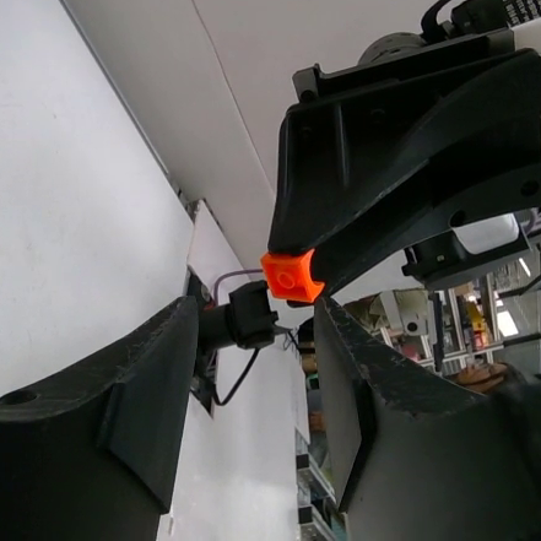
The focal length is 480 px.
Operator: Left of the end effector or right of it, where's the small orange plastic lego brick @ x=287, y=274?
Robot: Right.
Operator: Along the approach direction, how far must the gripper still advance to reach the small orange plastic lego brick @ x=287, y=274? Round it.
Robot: 1 cm.
